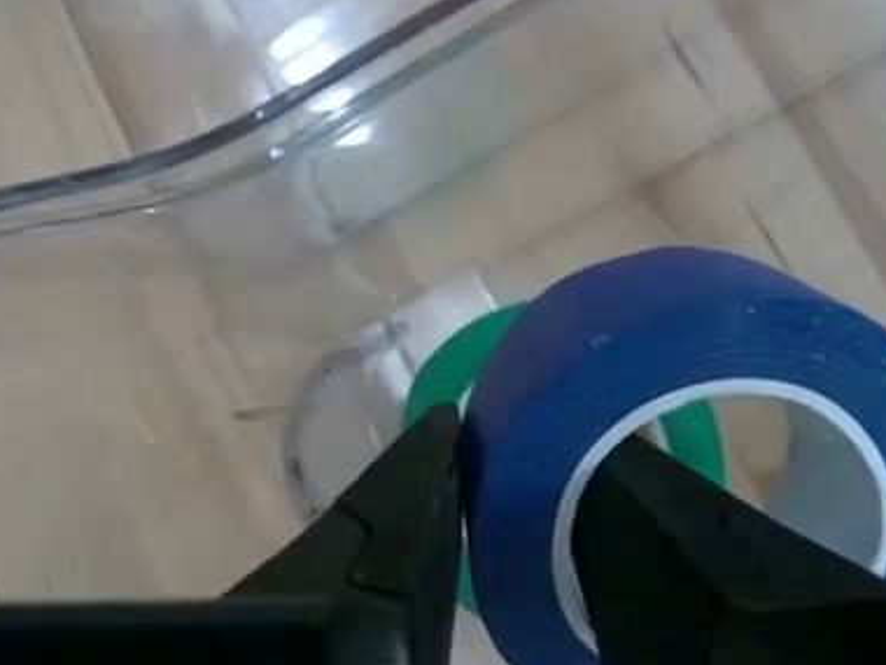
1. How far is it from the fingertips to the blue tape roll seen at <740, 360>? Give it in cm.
3.4 cm
